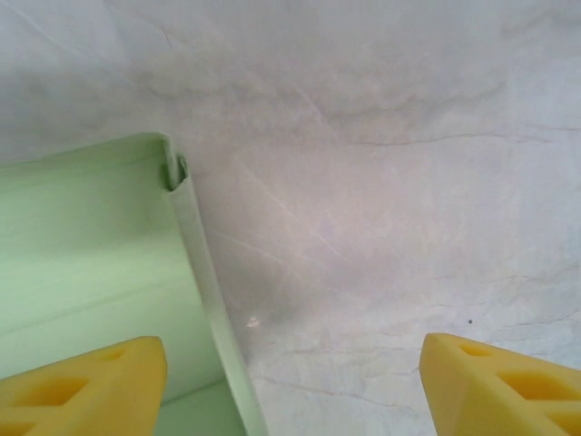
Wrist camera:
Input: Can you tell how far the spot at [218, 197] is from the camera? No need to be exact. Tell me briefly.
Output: I'd say 13cm.
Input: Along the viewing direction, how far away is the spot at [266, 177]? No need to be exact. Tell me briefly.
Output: It's about 13cm away.
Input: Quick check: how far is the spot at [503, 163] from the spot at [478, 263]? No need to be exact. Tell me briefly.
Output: Just about 5cm.
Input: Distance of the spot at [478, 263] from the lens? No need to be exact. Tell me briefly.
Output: Close to 19cm.
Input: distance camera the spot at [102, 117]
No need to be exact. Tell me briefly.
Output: It's 11cm away.
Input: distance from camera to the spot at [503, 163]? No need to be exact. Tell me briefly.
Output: I'd estimate 17cm.
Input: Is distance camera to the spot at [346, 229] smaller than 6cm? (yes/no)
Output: no
